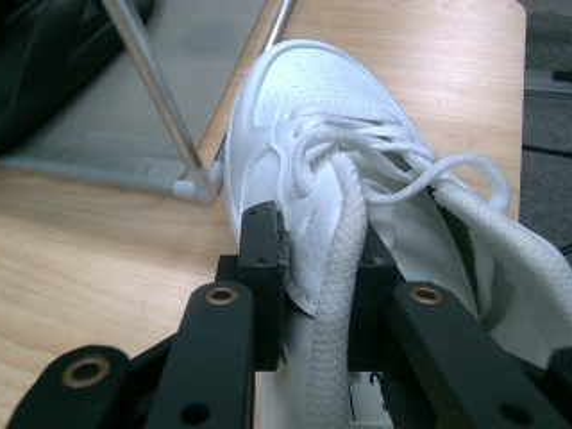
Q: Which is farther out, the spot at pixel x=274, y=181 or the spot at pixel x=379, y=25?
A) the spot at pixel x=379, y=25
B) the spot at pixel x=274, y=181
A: A
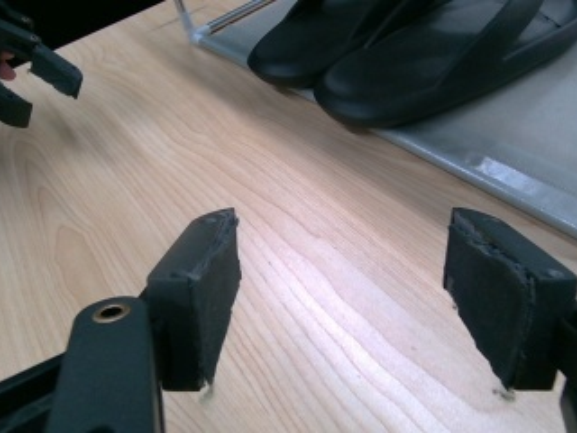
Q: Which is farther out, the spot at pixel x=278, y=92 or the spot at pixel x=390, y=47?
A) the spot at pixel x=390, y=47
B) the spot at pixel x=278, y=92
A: B
